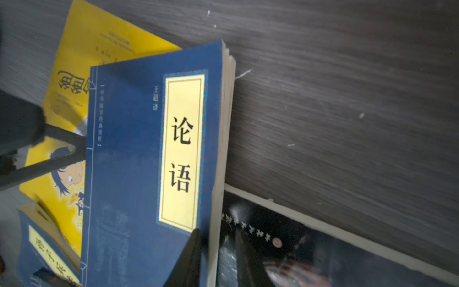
| the yellow book lateral position vs fingertips | left by 10.7 cm |
| up/down move to align with the yellow book (tool frame) | up by 10.2 cm |
